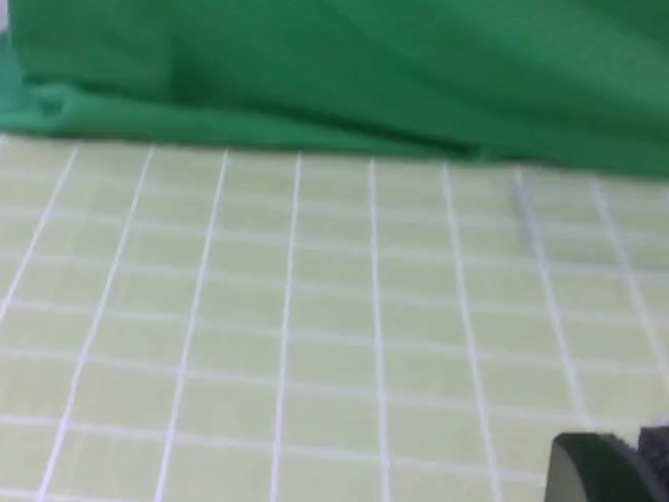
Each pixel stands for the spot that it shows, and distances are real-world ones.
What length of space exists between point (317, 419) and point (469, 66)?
0.270 metres

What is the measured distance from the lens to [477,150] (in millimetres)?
636

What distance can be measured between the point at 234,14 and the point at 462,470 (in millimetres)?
326

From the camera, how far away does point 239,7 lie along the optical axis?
0.591 m

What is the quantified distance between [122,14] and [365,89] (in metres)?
0.164

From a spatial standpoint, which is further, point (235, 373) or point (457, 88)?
point (457, 88)

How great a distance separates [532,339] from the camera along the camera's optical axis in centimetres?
49.5

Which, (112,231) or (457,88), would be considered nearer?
(112,231)

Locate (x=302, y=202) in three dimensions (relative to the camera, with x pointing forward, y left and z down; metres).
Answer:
(0.577, 0.020, -0.030)

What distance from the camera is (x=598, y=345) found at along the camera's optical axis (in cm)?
49.6

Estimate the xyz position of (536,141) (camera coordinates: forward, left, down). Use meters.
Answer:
(0.625, -0.132, -0.072)

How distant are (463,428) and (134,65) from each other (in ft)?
1.078

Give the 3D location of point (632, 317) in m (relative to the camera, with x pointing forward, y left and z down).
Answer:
(0.518, -0.160, 0.036)

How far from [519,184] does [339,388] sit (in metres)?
0.229

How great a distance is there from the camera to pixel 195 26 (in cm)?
60.1

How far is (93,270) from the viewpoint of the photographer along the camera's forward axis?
19.88 inches

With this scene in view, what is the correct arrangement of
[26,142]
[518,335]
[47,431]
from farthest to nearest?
[26,142] → [518,335] → [47,431]

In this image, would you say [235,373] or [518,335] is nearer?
[235,373]

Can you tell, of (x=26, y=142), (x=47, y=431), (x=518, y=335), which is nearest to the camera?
(x=47, y=431)

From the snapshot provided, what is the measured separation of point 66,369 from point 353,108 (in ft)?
0.912

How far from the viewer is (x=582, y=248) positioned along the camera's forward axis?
56.5cm

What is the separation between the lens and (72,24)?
1.990 feet

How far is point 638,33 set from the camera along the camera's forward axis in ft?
1.919
